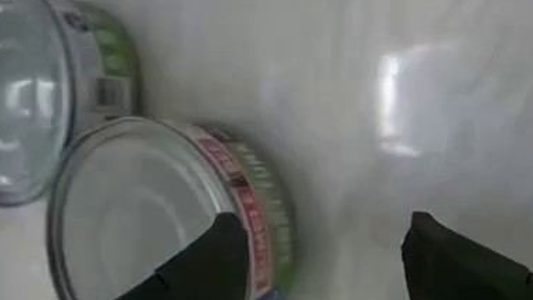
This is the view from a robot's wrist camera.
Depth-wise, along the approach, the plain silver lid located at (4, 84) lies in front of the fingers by 7.6cm.
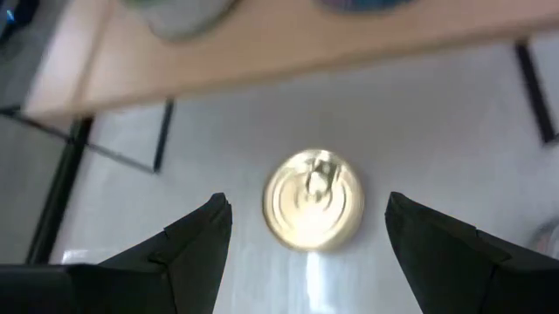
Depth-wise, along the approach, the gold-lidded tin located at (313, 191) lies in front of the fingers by 15.8cm.
